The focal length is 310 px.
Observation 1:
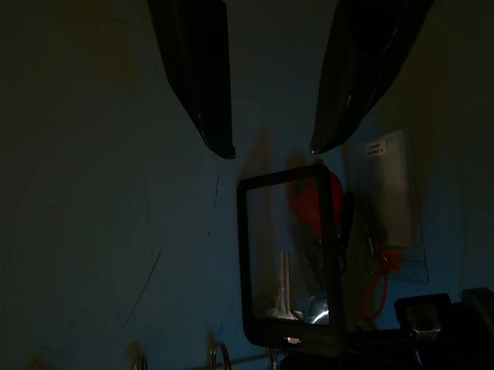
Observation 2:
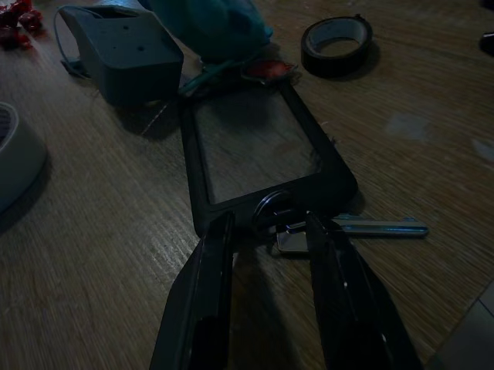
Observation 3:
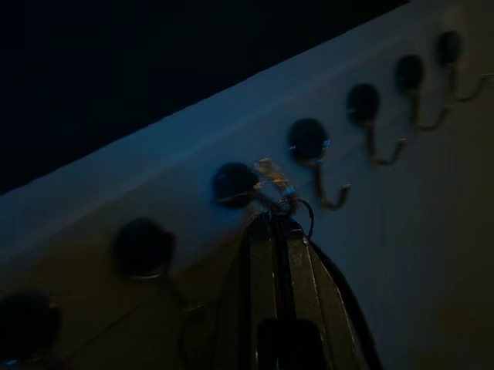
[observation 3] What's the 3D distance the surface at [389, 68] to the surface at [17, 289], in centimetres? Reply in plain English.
The distance is about 19.0 centimeters.
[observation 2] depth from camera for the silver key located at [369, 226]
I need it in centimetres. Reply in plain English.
The depth is 11.8 centimeters.
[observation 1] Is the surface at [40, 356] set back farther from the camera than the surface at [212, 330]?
no
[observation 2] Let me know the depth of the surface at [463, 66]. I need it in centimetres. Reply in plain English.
16.8 centimeters, roughly.
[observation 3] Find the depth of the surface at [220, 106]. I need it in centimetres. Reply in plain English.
Roughly 12.1 centimeters.
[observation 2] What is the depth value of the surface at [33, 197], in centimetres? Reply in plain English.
Roughly 16.3 centimeters.
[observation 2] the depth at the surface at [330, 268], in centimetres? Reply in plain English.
I'd say 8.5 centimeters.
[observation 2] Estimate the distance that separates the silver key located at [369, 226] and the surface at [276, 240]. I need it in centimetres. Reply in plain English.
Looks like 3.7 centimeters.
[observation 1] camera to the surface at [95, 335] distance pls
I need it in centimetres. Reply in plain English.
The depth is 15.7 centimeters.
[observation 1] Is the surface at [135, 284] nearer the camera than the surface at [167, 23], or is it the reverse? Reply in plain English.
The surface at [167, 23] sits closer.
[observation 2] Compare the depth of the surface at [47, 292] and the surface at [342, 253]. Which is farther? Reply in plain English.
The surface at [47, 292] is further away.
